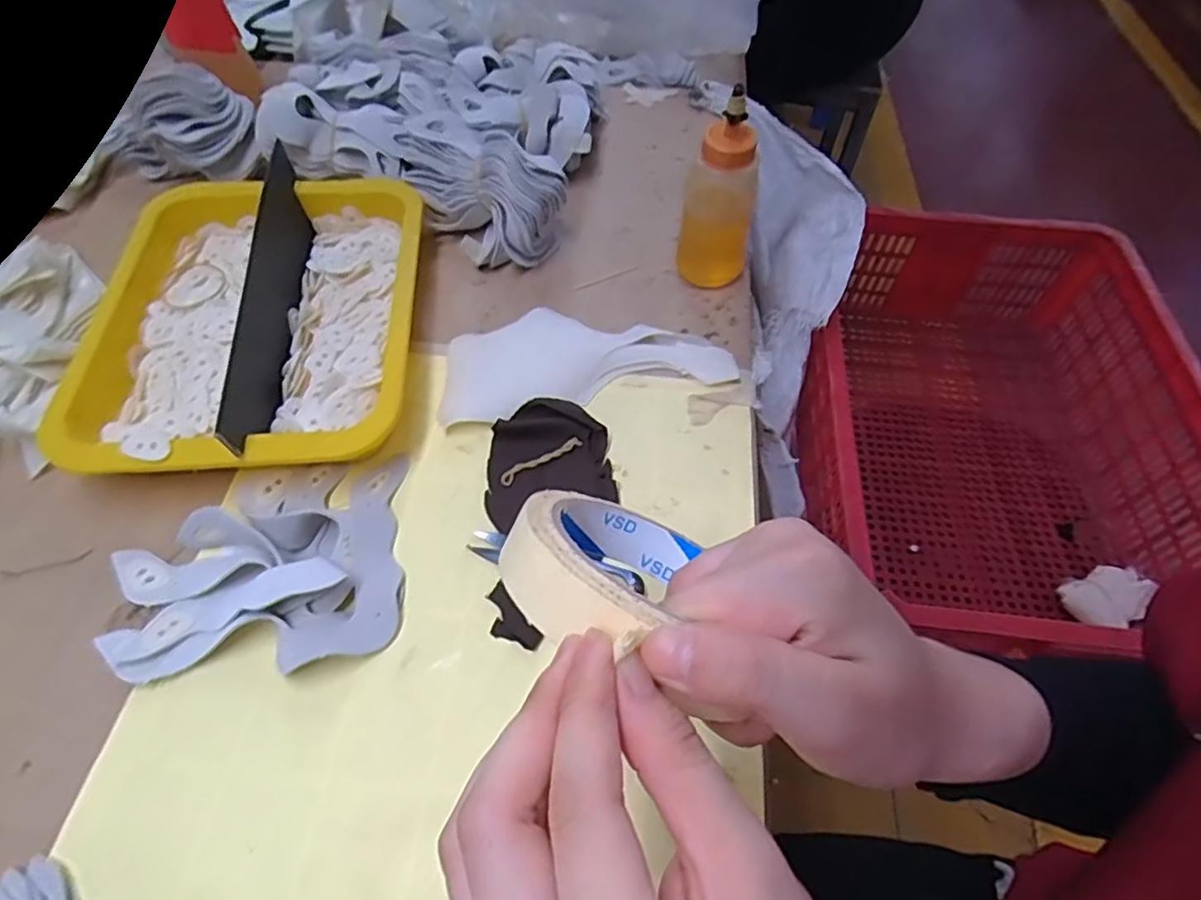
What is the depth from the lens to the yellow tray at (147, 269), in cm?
43.9
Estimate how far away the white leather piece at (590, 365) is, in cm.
45.5
